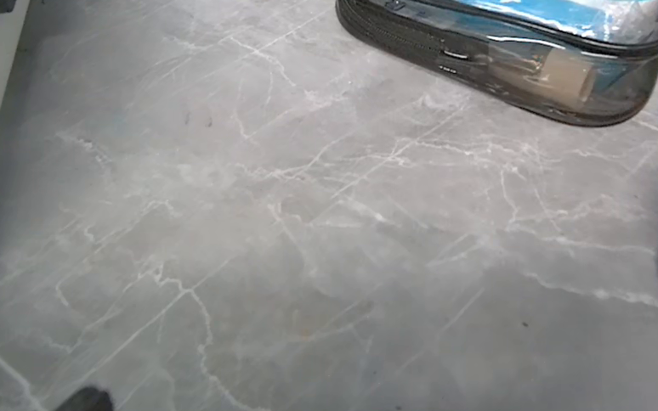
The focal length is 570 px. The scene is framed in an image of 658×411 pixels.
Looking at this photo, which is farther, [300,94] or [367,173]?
[300,94]

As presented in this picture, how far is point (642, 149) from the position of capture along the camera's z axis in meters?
0.210

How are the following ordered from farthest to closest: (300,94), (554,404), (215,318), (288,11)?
(288,11) → (300,94) → (215,318) → (554,404)

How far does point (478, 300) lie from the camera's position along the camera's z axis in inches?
7.47

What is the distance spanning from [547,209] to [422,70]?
7.8 cm

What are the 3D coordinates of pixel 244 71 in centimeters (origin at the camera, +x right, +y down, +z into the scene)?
(-3.6, -5.7, 25.2)

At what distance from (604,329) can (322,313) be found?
3.47 inches

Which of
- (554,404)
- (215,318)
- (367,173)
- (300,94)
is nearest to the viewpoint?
(554,404)

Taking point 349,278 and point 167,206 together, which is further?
point 167,206

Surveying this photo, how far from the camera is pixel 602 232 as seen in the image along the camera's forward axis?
7.69 inches

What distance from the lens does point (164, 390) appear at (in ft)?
0.622

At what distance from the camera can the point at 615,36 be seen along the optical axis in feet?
0.611

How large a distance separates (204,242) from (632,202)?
0.153 metres

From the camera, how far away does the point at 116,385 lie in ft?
0.631

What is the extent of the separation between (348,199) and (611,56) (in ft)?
0.348

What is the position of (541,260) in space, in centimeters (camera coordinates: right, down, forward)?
(7.3, 1.6, 19.3)

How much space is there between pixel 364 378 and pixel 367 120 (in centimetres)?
9.3

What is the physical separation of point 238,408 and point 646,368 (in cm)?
12.1

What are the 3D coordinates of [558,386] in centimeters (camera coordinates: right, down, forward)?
(6.9, 4.8, 17.4)

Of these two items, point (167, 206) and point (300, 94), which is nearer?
point (167, 206)

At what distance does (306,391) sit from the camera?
184mm

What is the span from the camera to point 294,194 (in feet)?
0.715

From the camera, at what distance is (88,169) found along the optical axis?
0.767ft
